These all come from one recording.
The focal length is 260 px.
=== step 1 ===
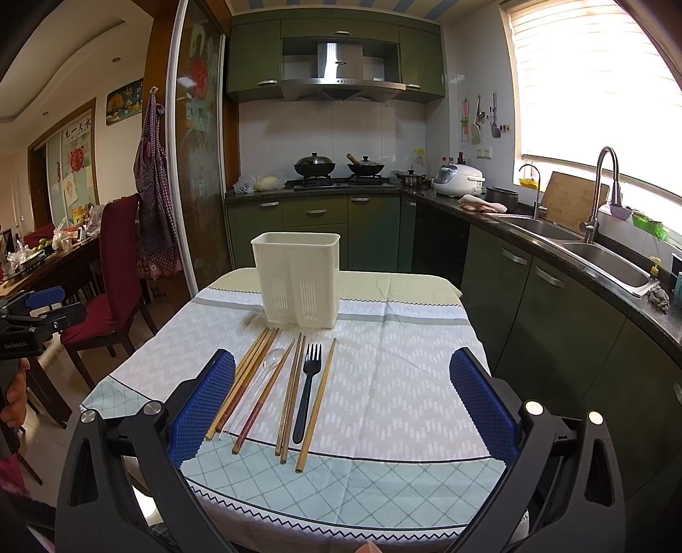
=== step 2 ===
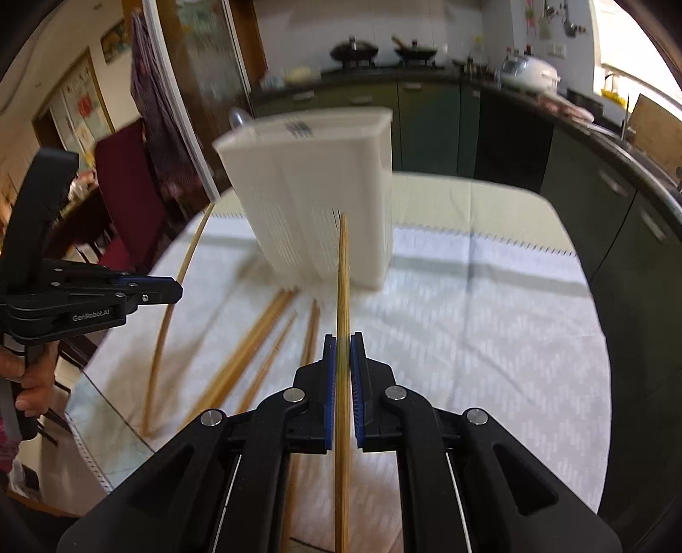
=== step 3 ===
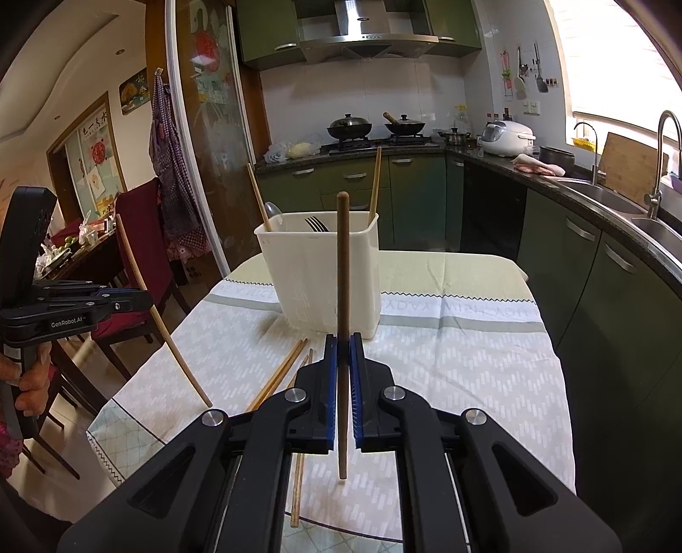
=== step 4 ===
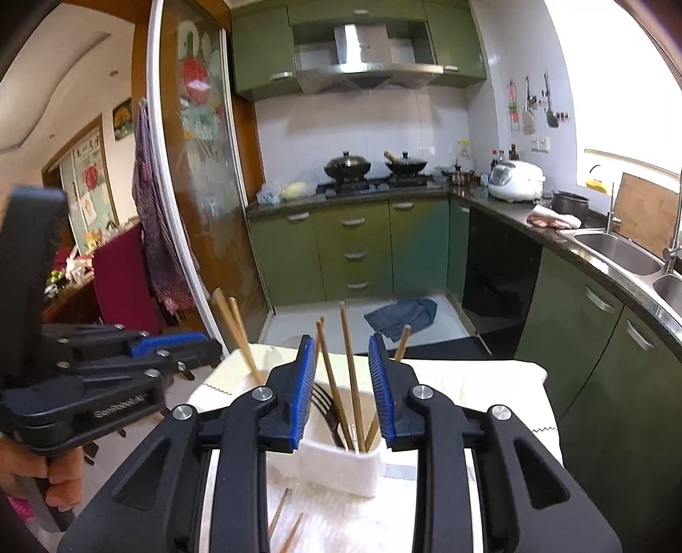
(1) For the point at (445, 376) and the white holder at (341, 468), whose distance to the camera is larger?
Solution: the point at (445, 376)
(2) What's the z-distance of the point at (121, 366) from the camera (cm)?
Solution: roughly 8.7 cm
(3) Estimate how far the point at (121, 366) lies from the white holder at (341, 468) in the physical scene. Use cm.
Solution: roughly 18.2 cm
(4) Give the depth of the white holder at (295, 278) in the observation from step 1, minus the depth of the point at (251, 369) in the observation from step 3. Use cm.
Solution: 10.4 cm
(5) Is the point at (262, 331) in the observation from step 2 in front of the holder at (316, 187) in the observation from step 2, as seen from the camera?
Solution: no
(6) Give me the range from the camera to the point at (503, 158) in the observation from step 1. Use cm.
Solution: roughly 136.1 cm
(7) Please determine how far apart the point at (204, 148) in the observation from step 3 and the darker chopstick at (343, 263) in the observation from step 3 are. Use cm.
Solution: roughly 126.1 cm
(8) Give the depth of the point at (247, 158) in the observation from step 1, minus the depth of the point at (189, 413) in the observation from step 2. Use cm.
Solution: 186.5 cm
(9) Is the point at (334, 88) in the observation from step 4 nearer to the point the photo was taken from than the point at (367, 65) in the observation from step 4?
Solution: no
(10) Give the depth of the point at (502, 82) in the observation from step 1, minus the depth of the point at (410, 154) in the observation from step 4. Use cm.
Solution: -75.5 cm
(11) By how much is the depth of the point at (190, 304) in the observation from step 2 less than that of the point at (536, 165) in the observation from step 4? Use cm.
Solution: 89.6 cm
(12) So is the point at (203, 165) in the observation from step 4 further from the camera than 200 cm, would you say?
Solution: no
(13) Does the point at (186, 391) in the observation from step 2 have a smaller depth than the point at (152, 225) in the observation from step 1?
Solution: yes
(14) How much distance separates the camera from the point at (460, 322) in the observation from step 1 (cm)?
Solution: roughly 46.1 cm
